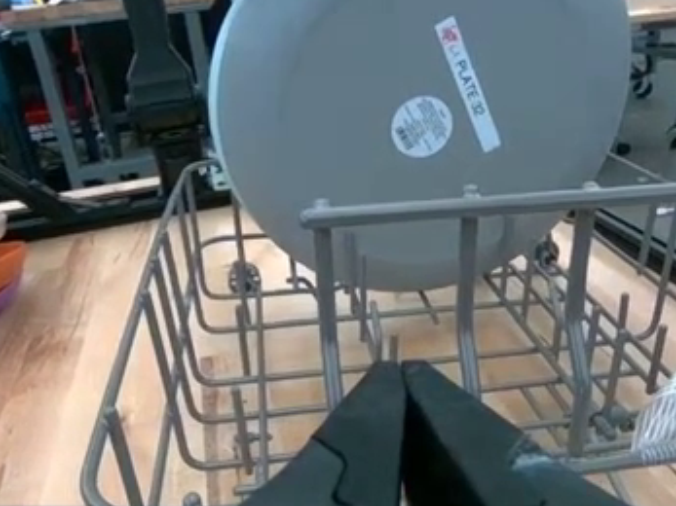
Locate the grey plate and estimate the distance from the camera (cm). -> (419, 86), 30.8 cm
